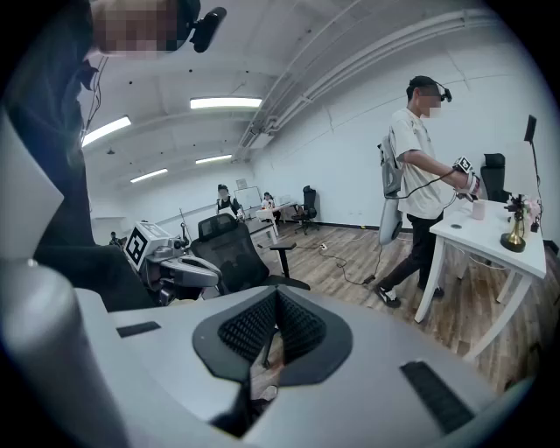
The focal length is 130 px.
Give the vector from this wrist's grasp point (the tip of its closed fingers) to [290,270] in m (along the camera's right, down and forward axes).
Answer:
(0.147, 0.677, 1.772)

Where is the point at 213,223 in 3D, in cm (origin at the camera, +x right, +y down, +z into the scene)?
(-58.1, 1.9, 106.9)

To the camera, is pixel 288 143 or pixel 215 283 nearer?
pixel 215 283

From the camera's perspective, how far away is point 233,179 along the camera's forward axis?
534.8 centimetres

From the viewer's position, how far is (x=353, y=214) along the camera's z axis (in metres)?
2.616

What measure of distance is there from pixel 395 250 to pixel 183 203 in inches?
242.46

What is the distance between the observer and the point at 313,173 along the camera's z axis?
3172mm

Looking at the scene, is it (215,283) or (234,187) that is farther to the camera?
(234,187)

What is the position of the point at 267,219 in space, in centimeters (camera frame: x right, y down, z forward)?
(-37.2, -6.1, 370.5)

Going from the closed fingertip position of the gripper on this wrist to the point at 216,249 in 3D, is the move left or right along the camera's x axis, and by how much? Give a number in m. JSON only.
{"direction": "left", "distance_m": 0.521}

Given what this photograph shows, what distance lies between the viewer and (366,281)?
1173mm

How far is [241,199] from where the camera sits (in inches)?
214.04

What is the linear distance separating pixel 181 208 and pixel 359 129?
5.877 meters

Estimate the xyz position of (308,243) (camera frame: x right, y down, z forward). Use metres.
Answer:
(0.566, 0.455, 2.635)

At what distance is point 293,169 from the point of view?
3696 millimetres

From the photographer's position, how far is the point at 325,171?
2.864m

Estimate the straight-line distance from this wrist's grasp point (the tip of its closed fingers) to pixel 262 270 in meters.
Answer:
1.119

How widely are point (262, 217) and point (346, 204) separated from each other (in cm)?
235.9

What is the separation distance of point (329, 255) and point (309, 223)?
5.913ft

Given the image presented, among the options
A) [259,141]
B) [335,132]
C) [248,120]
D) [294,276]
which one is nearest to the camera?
[294,276]

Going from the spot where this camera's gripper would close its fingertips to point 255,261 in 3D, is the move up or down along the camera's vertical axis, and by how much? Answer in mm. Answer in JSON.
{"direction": "down", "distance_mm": 302}

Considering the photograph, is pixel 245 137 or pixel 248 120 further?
pixel 245 137

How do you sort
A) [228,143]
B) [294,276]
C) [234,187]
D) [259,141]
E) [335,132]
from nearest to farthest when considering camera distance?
1. [294,276]
2. [335,132]
3. [259,141]
4. [228,143]
5. [234,187]

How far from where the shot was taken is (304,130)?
2913 millimetres

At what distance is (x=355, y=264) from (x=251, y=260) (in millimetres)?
1329

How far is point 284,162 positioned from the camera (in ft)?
12.869

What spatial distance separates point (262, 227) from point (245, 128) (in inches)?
147.47
